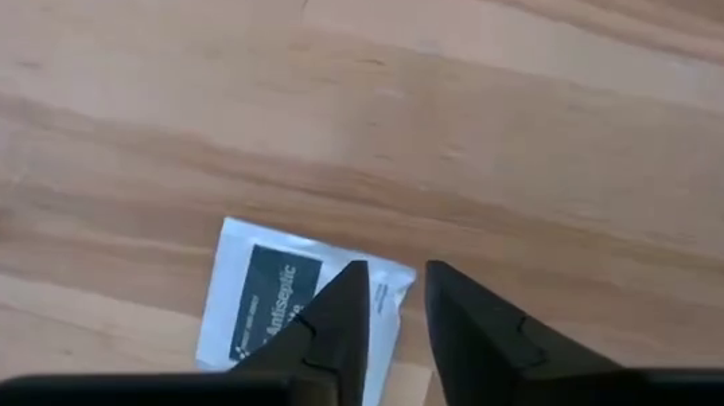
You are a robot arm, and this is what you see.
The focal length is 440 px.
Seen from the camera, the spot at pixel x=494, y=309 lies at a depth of 8 centimeters.
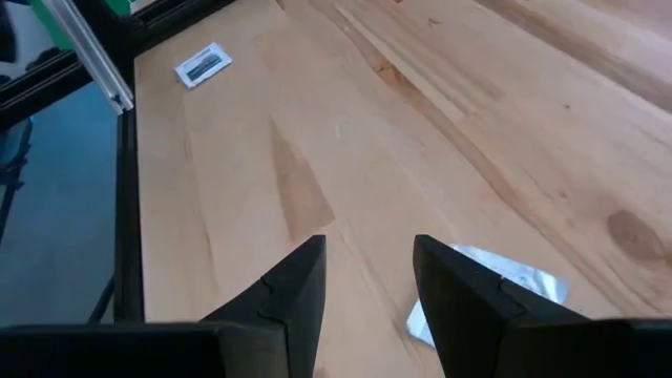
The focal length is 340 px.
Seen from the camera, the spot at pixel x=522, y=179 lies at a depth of 18 centimeters.
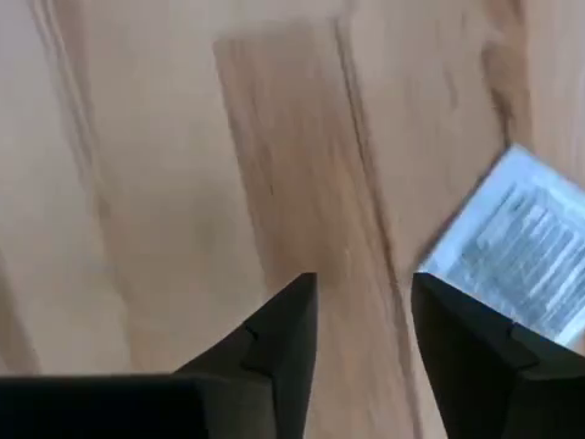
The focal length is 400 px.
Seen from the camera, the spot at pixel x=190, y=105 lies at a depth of 12 centimeters.
